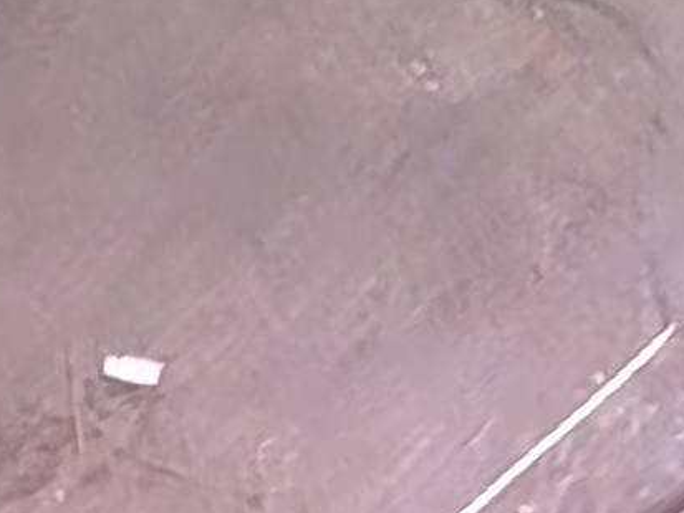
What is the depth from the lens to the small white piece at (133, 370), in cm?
72.0
